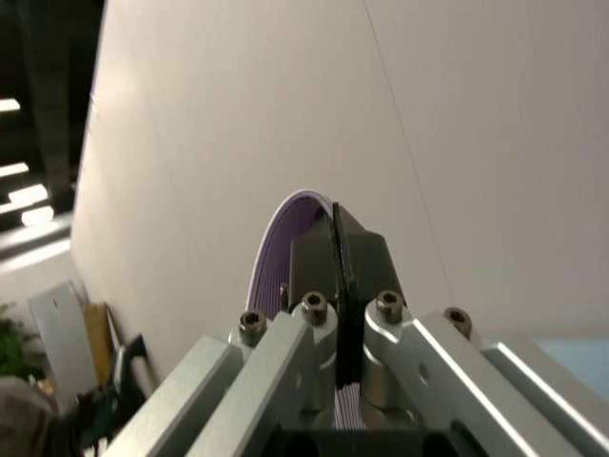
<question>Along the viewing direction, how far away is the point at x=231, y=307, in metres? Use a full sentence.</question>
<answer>In camera coordinates, the point at x=231, y=307 has a depth of 1.27 m.</answer>
